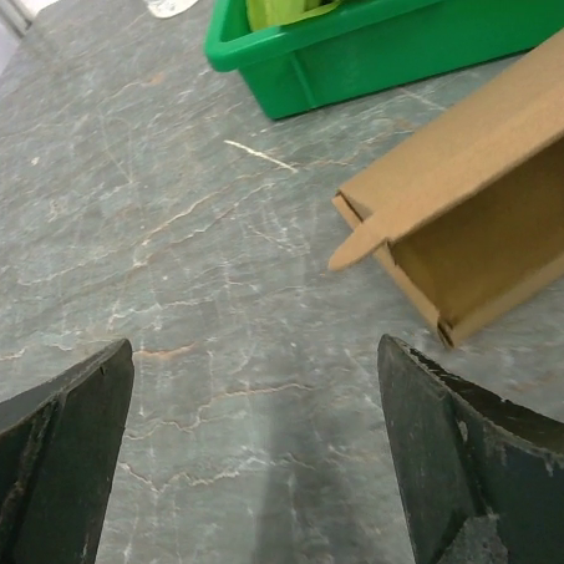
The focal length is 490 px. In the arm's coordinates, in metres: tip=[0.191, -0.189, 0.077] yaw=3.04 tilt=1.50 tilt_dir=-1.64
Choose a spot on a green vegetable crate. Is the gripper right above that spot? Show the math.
Green vegetable crate: pixel (381, 41)
Spot straight below the gripper: (317, 426)
Offset right in the image ≈ 0.061 m
Offset up in the image ≈ 0.181 m
Image right, in the arm's axes = (cos(yaw), sin(yaw)) = (cos(3.04), sin(3.04)) = (-0.995, 0.101)
Image up, in the arm's axes = (-sin(yaw), cos(yaw)) = (-0.101, -0.995)
Move = offset right · image right + offset up · image up = 0.061 · (-0.995, 0.101) + 0.181 · (-0.101, -0.995) = (-0.079, -0.174) m
New position = tip + move = (0.191, -0.189) + (-0.079, -0.174) = (0.112, -0.363) m
Length of the move = √((-0.079)² + (-0.174)²) = 0.191 m
Lined up (within 0.02 m)? 0.191 ≥ 0.02, so no
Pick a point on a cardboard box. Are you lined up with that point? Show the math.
Cardboard box: pixel (531, 176)
Spot straight below the gripper: (317, 426)
Offset right in the image ≈ 0.106 m
Offset up in the image ≈ 0.092 m
Image right, in the arm's axes = (cos(yaw), sin(yaw)) = (cos(3.04), sin(3.04)) = (-0.995, 0.101)
Image up, in the arm's axes = (-sin(yaw), cos(yaw)) = (-0.101, -0.995)
Move = offset right · image right + offset up · image up = 0.106 · (-0.995, 0.101) + 0.092 · (-0.101, -0.995) = (-0.115, -0.081) m
New position = tip + move = (0.191, -0.189) + (-0.115, -0.081) = (0.076, -0.270) m
Length of the move = √((-0.115)² + (-0.081)²) = 0.141 m
Lined up (within 0.02 m)? 0.141 ≥ 0.02, so no
